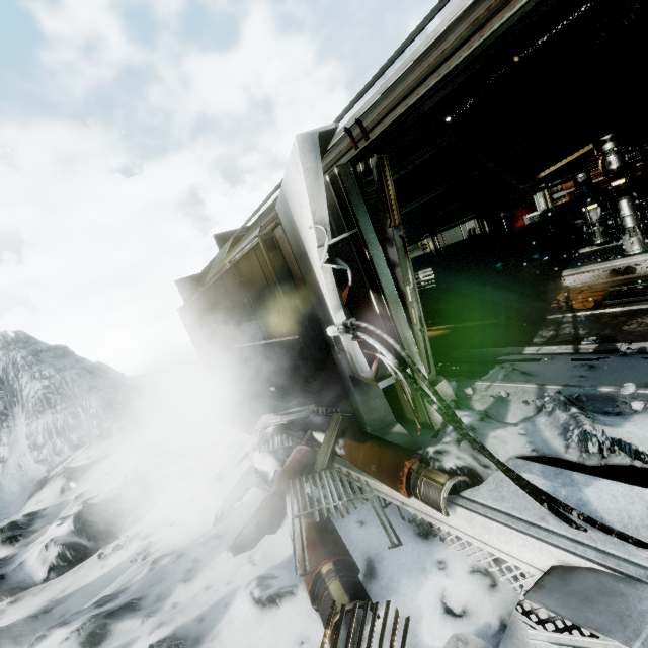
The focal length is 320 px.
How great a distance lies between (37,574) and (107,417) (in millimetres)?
7892

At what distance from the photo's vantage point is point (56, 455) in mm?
9805

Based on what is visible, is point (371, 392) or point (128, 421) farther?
point (128, 421)

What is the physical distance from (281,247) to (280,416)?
246cm

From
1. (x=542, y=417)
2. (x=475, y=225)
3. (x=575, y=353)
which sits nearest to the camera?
(x=542, y=417)

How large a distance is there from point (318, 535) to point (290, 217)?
2.67m

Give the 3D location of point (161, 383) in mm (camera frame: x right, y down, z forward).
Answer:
(-6654, 2425, 13266)

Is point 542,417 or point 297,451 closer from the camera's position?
point 542,417

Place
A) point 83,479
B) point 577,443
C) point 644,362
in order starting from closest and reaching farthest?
point 577,443 → point 644,362 → point 83,479

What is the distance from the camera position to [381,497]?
2.92m

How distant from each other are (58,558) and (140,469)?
81.0 inches

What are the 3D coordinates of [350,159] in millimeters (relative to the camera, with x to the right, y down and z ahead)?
(241, -1478, 2910)

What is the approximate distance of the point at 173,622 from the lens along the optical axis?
233 centimetres

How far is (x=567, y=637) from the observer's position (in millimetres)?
1319

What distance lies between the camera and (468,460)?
2473 millimetres

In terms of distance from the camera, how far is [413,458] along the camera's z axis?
2607 mm

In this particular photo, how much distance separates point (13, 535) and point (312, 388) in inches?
224

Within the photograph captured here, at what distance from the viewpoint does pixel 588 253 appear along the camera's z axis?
26.9 ft

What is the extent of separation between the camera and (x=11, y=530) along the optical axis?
5.55 meters

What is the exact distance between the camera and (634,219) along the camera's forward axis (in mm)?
6492

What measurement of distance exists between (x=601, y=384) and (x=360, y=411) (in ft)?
8.64

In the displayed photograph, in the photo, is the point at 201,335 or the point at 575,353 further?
the point at 201,335

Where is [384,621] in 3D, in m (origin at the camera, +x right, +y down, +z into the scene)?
(0.33, 1.65, 1.80)
